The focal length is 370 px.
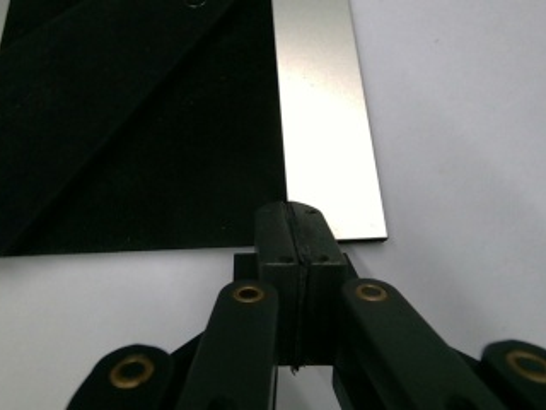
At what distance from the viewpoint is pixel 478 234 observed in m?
0.117

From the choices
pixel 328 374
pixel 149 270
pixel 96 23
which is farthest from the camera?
pixel 96 23

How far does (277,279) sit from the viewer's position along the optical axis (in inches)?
2.96

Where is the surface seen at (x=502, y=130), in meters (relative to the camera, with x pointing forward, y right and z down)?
(0.129, 0.077, -0.025)

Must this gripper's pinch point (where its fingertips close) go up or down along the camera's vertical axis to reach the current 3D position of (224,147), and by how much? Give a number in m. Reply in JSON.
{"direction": "up", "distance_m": 0.025}

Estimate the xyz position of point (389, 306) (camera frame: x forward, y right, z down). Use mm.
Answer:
(67, 21, 18)

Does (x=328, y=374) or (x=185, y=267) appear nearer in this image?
(x=328, y=374)

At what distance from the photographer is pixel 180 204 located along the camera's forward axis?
0.116m

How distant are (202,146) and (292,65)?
0.045m

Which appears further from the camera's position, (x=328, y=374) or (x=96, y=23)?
(x=96, y=23)

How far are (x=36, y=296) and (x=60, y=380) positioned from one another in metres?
0.026

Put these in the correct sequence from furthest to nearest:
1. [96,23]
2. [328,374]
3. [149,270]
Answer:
1. [96,23]
2. [149,270]
3. [328,374]

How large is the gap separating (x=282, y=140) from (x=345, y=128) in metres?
0.022

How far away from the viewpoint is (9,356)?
0.103 m

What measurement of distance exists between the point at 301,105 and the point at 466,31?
0.070 metres

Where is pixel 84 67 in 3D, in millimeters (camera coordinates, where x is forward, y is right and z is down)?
(129, -68, -49)

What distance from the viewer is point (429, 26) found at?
0.467ft

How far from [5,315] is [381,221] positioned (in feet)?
0.387

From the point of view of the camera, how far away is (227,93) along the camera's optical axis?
12.8 centimetres

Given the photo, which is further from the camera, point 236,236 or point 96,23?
point 96,23

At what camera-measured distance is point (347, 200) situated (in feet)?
0.392

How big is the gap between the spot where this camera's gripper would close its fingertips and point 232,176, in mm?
22

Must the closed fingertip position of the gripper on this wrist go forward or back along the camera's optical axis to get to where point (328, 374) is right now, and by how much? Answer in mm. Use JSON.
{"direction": "back", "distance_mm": 24}

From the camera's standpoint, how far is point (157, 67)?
0.397ft

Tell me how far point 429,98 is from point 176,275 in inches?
4.11

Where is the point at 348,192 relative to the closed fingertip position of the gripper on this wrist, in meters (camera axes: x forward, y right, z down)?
(0.008, 0.021, -0.011)

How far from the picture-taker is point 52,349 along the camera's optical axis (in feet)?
0.342
